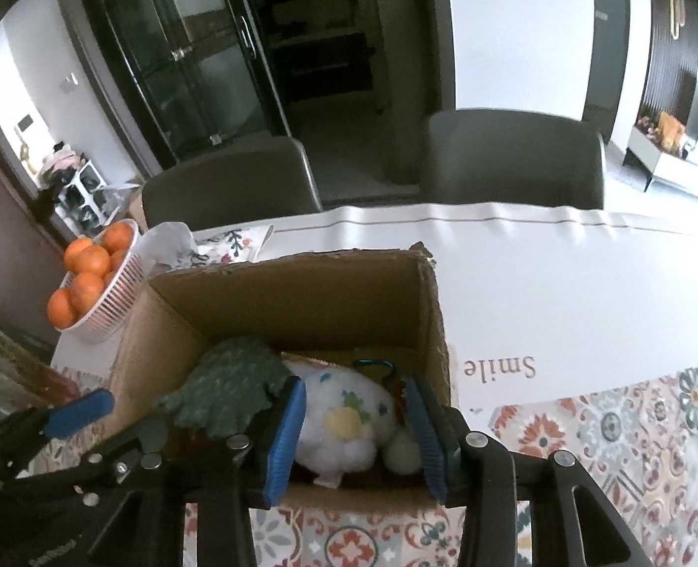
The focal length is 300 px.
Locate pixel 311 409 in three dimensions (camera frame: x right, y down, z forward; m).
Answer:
(-0.027, 0.088, 0.200)

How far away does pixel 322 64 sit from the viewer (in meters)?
2.330

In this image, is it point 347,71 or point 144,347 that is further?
point 347,71

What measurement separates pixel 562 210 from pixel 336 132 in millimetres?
2048

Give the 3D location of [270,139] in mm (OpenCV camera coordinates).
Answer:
(-125, -232, 436)

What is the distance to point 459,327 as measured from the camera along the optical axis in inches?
12.26

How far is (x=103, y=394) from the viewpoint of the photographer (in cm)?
13.8

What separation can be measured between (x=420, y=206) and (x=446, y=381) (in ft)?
1.137

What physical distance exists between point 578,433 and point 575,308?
151 mm

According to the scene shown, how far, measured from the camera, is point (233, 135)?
129.4 centimetres

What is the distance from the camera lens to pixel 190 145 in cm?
132.4

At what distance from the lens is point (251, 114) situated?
47.42 inches

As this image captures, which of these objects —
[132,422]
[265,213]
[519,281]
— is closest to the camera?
[132,422]

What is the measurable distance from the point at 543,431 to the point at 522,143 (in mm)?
432

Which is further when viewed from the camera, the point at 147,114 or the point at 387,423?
the point at 147,114

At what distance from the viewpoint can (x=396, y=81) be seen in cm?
114.3

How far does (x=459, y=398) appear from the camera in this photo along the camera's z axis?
266 millimetres
